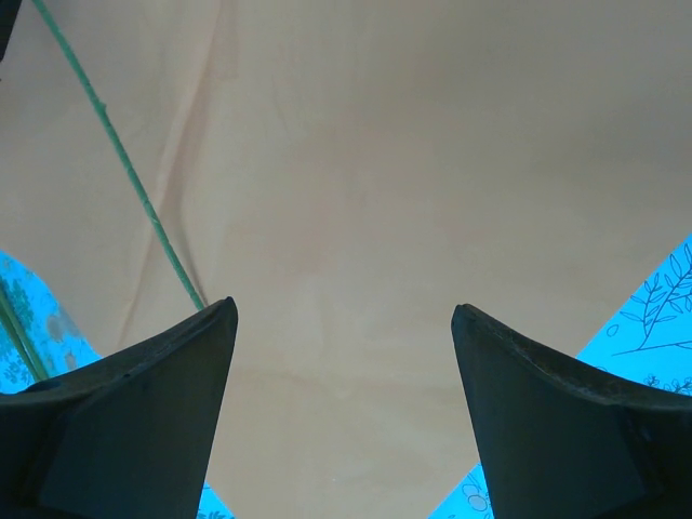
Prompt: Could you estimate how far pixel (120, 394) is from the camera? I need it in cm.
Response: 7.5 cm

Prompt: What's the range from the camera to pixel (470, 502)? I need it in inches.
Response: 9.6 in

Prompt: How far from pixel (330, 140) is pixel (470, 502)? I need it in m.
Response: 0.224 m

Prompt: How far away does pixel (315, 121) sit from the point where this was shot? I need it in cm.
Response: 24.3 cm

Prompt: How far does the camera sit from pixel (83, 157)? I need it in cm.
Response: 35.3 cm

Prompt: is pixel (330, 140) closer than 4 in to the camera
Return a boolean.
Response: false

